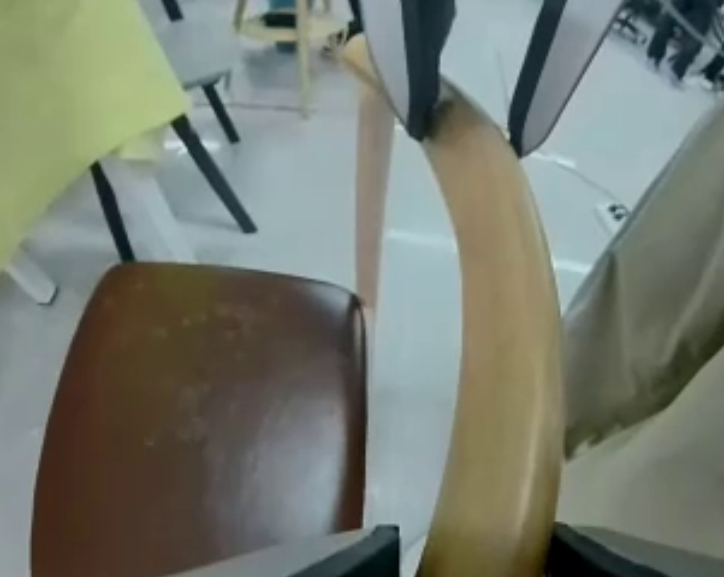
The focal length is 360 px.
State how much farther from the camera the spot at pixel [450, 258] is than the spot at pixel [484, 294]. No need to be exact. Write numbers in words. Answer: Nine hundred thirty-eight millimetres.
The spot at pixel [198, 73] or the spot at pixel [429, 200], farther from camera? Answer: The spot at pixel [429, 200].
how far away is the spot at pixel [568, 174] from the camera in this shot
No need to be exact. Write numbers in words. Answer: One thousand three hundred thirty-two millimetres.
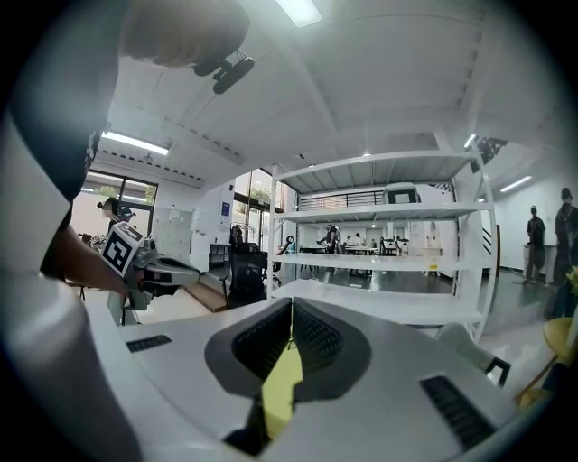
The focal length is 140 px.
State how much farther from the camera the spot at pixel [219, 210] is than the spot at pixel [318, 183]. No need to be exact. Write numbers in words. Answer: Two thousand six hundred ninety millimetres.
The spot at pixel [183, 246] or the spot at pixel [173, 306], farther from camera? Answer: The spot at pixel [183, 246].
how far away is the spot at pixel [328, 249] from the camera in this shot
No need to be exact. Write numbers in words. Answer: Four thousand twenty-four millimetres.
